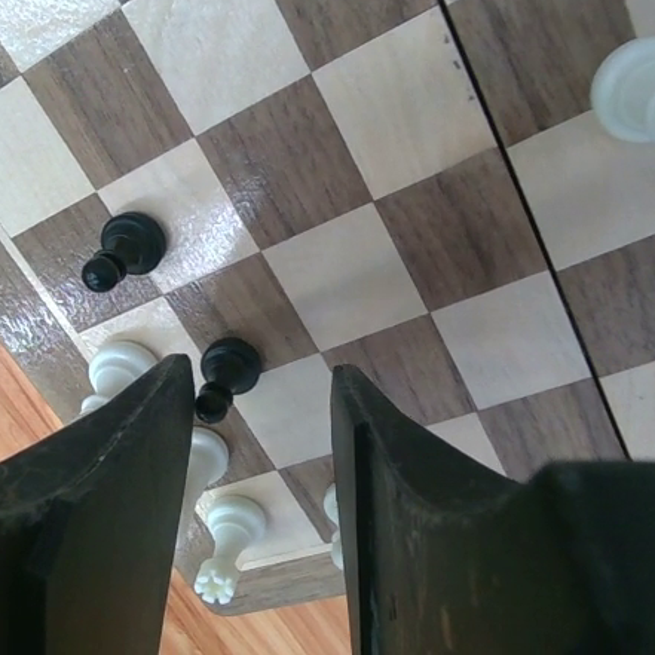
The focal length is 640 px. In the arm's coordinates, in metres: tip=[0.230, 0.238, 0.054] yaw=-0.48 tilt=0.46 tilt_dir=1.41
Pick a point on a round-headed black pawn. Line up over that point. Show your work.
Round-headed black pawn: at (232, 358)
Where the gripper would land: (271, 338)
Gap right in the image ≈ -0.009 m
Gap up in the image ≈ -0.004 m
Image right, in the arm's axes = (cos(yaw), sin(yaw)) = (cos(-0.48), sin(-0.48)) = (0.887, -0.462)
Image up, in the arm's axes = (-sin(yaw), cos(yaw)) = (0.462, 0.887)
Move = gap right * image right + gap up * image up = -0.009 * (0.887, -0.462) + (-0.004) * (0.462, 0.887) = (-0.010, 0.001) m
Target = tip + move = (0.230, 0.238) + (-0.010, 0.001) = (0.220, 0.239) m
Distance to move = sqrt((-0.010)^2 + 0.001^2) = 0.010 m
Lined up already (within 0.02 m)? 0.010 < 0.02, so yes
